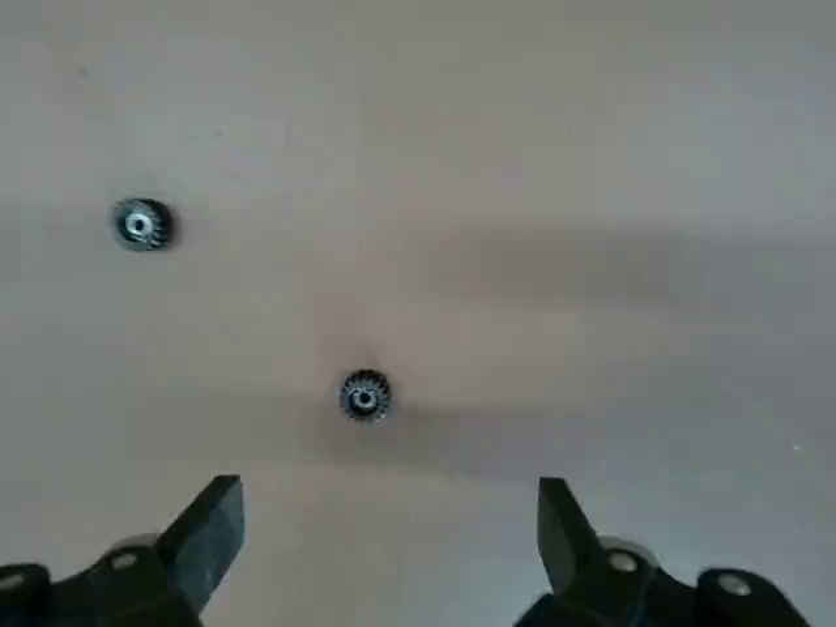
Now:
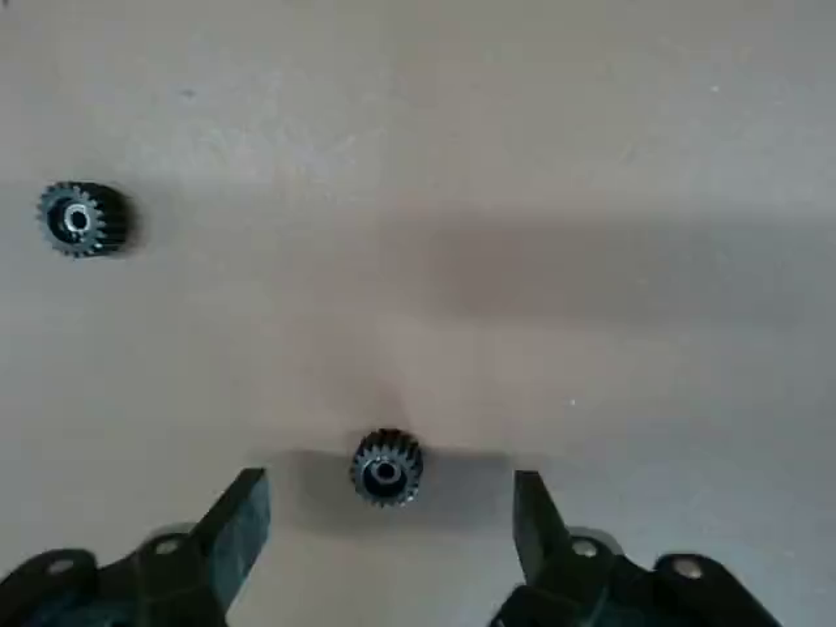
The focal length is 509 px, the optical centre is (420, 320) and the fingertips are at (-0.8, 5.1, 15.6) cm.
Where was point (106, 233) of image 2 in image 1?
[160, 234]
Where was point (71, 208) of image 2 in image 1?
[134, 217]
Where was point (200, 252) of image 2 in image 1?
[226, 249]
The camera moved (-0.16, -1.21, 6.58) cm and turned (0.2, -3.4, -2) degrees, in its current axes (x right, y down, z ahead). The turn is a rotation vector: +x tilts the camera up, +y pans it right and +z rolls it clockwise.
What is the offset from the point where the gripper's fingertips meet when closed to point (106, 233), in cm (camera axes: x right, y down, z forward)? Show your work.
Match in image 1: (160, 234)
Lens distortion: small
Without the rotation = (160, 234) rotated by (-0.2, 3.4, 2) degrees = (200, 230)
Parallax in x = 200 − 106 = 94 px
Pixels from centre = 200 − 420 = -220 px
Depth = (focal length × move right − pixels from centre × move ahead) / parallax = (509 × (-0.16) − (-220) × 6.58) / 94 = (-81.44 − (-1447.6)) / 94 = 1366.16 / 94 = 14.5 cm
Right of the camera = (x − centre x) × depth / focal length = (106 − 420) × 14.5 / 509 = -8.9 cm
Down from the camera = (y − centre y) × depth / focal length = (233 − 320) × 14.5 / 509 = -2.5 cm
Offset = (right, down, depth) − fingertips = (-8.9, -2.5, 14.5) − (-0.8, 5.1, 15.6) = (-8.1, -7.6, -1.1) cm
Would the fingertips close on that exact spot? no
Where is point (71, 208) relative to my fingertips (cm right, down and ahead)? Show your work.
Match in image 1: (134, 217)
Lens distortion: small
Without the rotation = (134, 217) rotated by (-0.2, 3.4, 2) degrees = (176, 213)
Parallax in x = 176 − 71 = 105 px
Pixels from centre = 176 − 420 = -244 px
Depth = (focal length × move right − pixels from centre × move ahead) / parallax = (509 × (-0.16) − (-244) × 6.58) / 105 = (-81.44 − (-1605.52)) / 105 = 1524.08 / 105 = 14.5 cm
Right of the camera = (x − centre x) × depth / focal length = (71 − 420) × 14.5 / 509 = -9.9 cm
Down from the camera = (y − centre y) × depth / focal length = (208 − 320) × 14.5 / 509 = -3.2 cm
Offset = (right, down, depth) − fingertips = (-9.9, -3.2, 14.5) − (-0.8, 5.1, 15.6) = (-9.1, -8.3, -1.1) cm
Would the fingertips close on that exact spot? no
